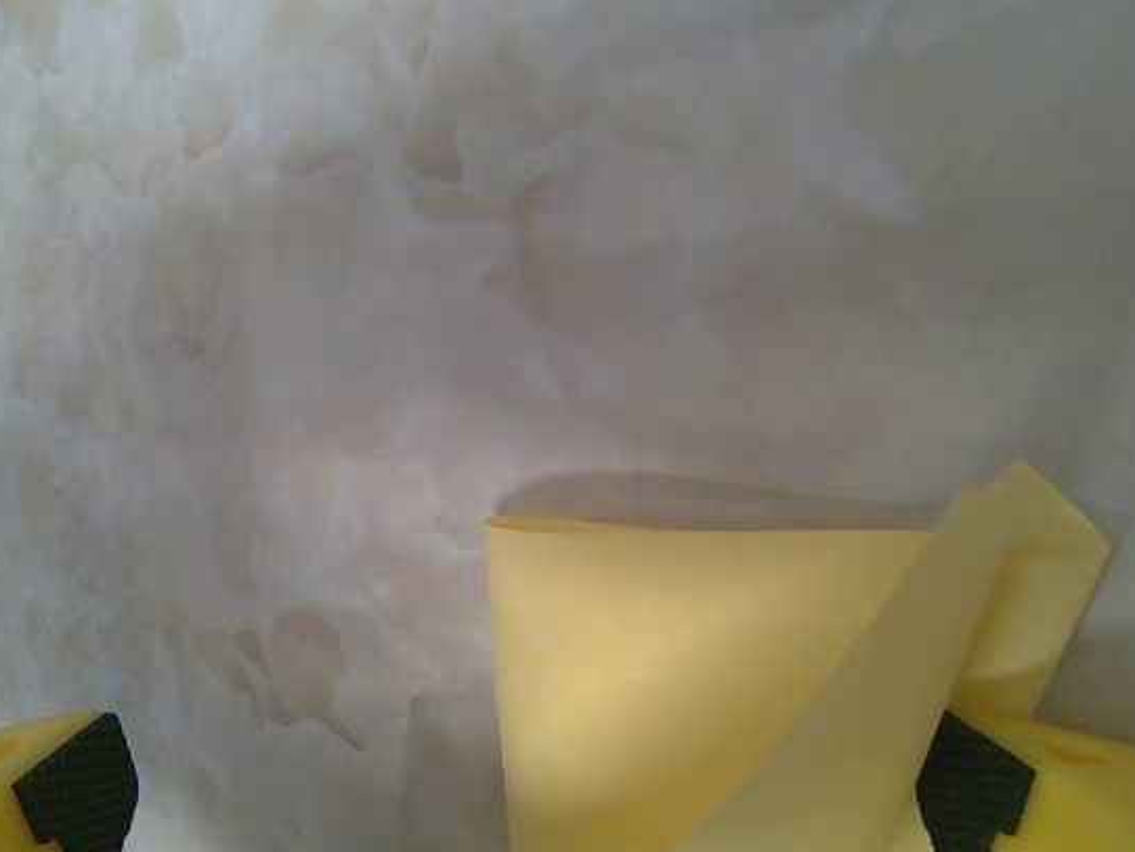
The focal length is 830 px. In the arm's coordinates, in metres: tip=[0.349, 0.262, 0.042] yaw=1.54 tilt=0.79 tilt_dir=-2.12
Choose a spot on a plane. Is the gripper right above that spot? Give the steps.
Plane: at (693, 706)
Going straight down, the gripper lands at: (662, 680)
Gap right in the image ≈ 0.005 m
Gap up in the image ≈ -0.003 m
Image right, in the arm's axes = (cos(yaw), sin(yaw)) = (cos(1.54), sin(1.54)) = (0.031, 1.000)
Image up, in the arm's axes = (-sin(yaw), cos(yaw)) = (-1.000, 0.031)
Move = gap right * image right + gap up * image up = 0.005 * (0.031, 1.000) + (-0.003) * (-1.000, 0.031) = (0.003, 0.005) m
Goal = tip + move = (0.349, 0.262) + (0.003, 0.005) = (0.352, 0.267) m
Length of the move = sqrt(0.003^2 + 0.005^2) = 0.006 m
Lined up (within 0.02 m)? 0.006 < 0.02, so yes
